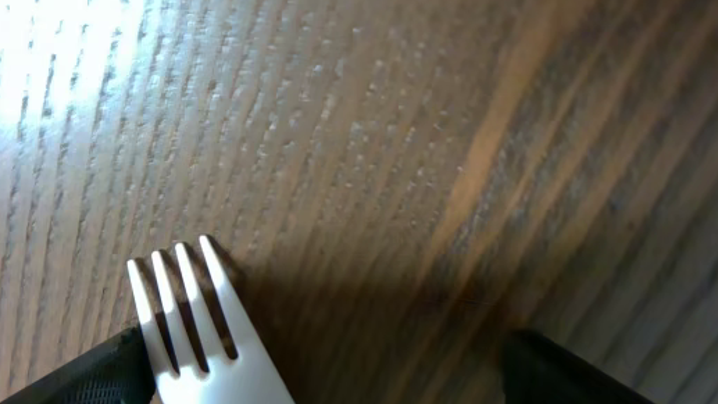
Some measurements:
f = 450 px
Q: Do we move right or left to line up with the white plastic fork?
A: left
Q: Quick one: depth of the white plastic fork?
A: 0.092 meters
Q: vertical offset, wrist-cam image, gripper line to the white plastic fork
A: 0.007 meters down
